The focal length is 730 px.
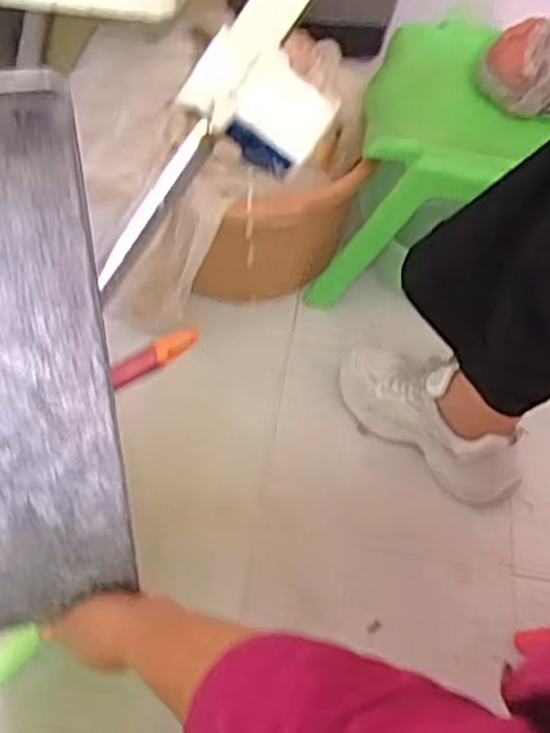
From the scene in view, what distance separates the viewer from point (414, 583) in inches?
33.21

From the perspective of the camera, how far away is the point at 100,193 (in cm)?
91.4

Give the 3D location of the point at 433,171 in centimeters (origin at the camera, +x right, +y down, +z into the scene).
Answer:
(18.2, -22.4, 90.0)

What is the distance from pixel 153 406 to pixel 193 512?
0.17 meters

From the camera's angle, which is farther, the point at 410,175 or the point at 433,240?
the point at 410,175

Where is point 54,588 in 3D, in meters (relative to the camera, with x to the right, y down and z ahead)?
(-0.174, 0.176, 0.548)

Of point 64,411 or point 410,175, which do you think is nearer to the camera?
point 64,411

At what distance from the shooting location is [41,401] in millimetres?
449

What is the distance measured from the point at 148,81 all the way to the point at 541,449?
68.1 centimetres

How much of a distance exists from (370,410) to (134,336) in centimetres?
34.5

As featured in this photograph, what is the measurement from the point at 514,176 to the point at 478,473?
345mm

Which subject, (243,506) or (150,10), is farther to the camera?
(243,506)

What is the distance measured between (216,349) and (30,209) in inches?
25.43

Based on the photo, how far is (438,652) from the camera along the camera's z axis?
0.79 meters

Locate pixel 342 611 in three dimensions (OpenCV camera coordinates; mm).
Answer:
(76, 278, 809)

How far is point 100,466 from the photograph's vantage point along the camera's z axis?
0.49 m

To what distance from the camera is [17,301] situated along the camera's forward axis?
1.349 ft

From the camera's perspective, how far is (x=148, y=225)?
0.46 metres

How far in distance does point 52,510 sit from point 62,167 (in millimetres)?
245

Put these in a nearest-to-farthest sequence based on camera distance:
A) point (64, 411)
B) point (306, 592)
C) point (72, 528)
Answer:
point (64, 411)
point (72, 528)
point (306, 592)

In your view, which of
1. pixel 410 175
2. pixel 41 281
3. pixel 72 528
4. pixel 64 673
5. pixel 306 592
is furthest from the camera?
pixel 410 175

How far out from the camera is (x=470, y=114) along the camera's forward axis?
3.267 ft

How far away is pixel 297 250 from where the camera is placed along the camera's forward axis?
1056 mm
